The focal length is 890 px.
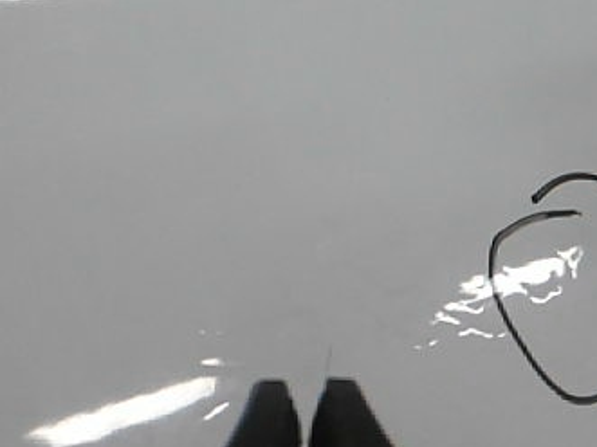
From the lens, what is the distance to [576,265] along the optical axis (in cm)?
48.5

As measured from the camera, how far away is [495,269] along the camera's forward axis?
0.462m

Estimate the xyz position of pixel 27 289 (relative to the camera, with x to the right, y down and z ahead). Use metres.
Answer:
(-0.109, 0.026, 0.360)

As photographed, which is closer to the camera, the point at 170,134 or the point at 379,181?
the point at 170,134

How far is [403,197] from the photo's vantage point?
450mm

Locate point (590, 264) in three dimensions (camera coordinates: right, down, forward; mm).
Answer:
(161, 22, 490)

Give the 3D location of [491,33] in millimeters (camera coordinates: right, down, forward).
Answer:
(110, -109, 503)

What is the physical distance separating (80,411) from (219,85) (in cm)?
16.1

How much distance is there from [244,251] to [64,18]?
0.430 ft

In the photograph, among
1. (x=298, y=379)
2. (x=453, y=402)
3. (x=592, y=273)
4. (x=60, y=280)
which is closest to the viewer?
(x=60, y=280)

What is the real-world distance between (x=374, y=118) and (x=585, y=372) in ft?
0.567

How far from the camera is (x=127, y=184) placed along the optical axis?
0.388 metres

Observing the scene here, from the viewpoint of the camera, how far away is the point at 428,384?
0.427m

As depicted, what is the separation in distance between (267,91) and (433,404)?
17.0 cm

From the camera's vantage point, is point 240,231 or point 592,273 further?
point 592,273

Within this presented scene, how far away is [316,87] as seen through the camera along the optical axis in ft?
1.457

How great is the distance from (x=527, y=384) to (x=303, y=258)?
134 mm

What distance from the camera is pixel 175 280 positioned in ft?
1.270

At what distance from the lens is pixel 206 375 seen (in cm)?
38.2

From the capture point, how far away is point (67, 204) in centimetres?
37.5

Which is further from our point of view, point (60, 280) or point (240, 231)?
point (240, 231)

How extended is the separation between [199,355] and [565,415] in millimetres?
196

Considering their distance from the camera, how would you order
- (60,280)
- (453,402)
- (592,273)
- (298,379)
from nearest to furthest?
(60,280) < (298,379) < (453,402) < (592,273)
